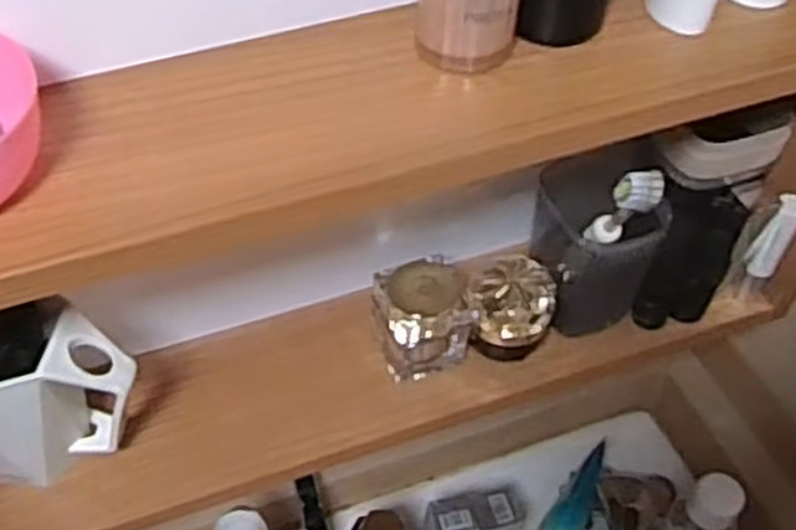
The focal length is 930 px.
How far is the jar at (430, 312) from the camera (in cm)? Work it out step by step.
Edge pixels: (417, 259), (417, 380)
Actual size ≈ 6.9 cm
Size in the image = 380 − 259 = 121 px
Distance from the camera = focal length × actual size ÷ size in the image = 930 × 6.9 ÷ 121 = 53.0 cm
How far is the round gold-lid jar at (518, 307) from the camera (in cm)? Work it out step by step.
Edge pixels: (511, 254), (511, 361)
Actual size ≈ 6.2 cm
Size in the image = 361 − 254 = 107 px
Distance from the camera = focal length × actual size ÷ size in the image = 930 × 6.2 ÷ 107 = 53.9 cm
